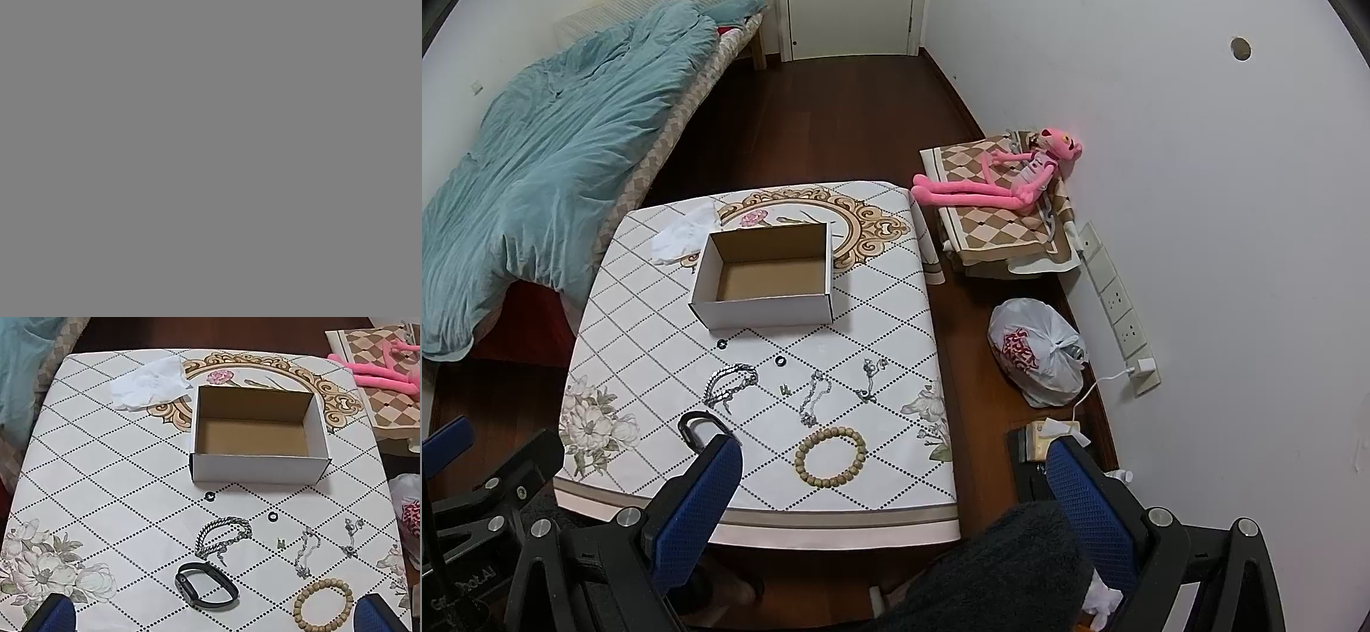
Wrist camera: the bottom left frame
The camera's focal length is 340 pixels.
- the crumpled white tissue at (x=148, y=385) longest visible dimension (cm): 12.8
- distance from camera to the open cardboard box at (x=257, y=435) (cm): 50.8
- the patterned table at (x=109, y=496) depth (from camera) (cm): 45.4
